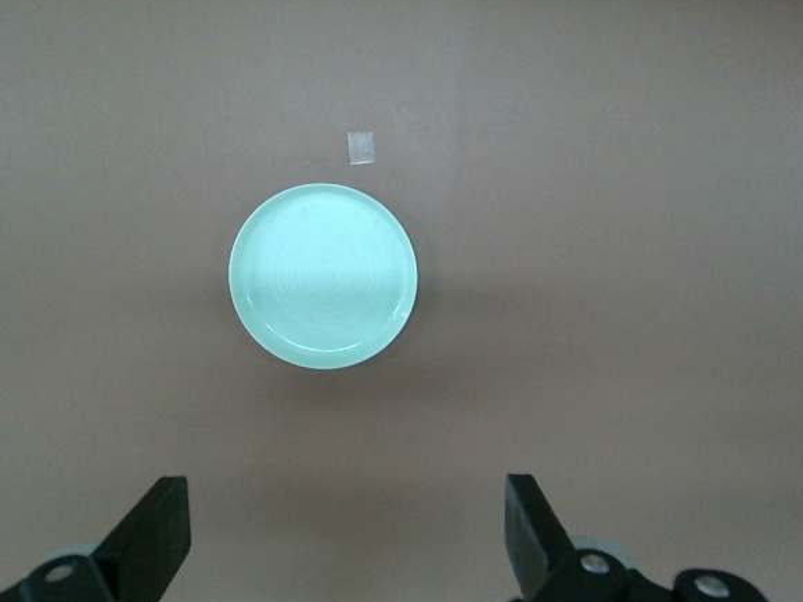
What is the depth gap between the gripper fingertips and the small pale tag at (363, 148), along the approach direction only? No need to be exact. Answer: 0.37 m
